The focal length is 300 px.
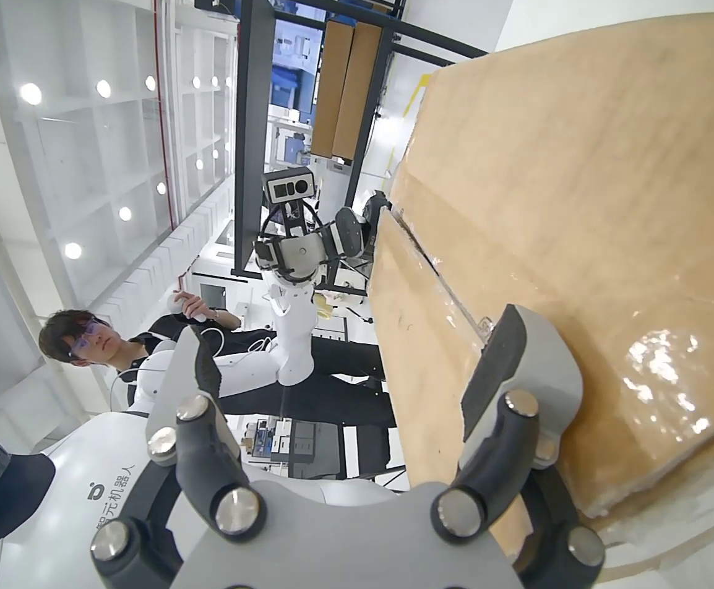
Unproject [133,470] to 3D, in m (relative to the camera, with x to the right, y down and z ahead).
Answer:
(-0.283, 0.224, 0.372)

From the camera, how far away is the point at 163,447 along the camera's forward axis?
7.2 centimetres

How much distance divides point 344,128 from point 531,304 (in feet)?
2.712

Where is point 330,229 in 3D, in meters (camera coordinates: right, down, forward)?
(-0.034, -0.079, 0.383)

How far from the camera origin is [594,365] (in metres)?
0.080

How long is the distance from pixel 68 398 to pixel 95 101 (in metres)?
3.845

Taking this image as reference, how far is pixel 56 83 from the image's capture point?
127.18 inches

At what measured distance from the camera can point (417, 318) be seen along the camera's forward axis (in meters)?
0.205

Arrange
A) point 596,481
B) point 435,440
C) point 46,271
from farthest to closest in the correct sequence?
point 46,271
point 435,440
point 596,481

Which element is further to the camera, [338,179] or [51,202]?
[51,202]

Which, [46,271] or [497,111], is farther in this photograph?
[46,271]

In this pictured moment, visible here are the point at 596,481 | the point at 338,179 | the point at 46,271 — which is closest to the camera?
the point at 596,481

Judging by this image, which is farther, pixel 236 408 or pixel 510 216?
pixel 236 408

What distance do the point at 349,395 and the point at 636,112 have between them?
1.053 metres

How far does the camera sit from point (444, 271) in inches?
6.85

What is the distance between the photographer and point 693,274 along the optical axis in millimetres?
59

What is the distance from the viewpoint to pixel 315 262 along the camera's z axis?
0.402 metres

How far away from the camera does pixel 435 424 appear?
0.552 ft

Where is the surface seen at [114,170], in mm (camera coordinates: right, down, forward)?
(-3586, -1815, 4341)

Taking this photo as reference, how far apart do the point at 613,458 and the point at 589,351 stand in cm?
2.8

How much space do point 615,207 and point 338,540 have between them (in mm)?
106

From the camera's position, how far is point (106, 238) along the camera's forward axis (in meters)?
4.327

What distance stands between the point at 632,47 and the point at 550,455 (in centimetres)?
11.7
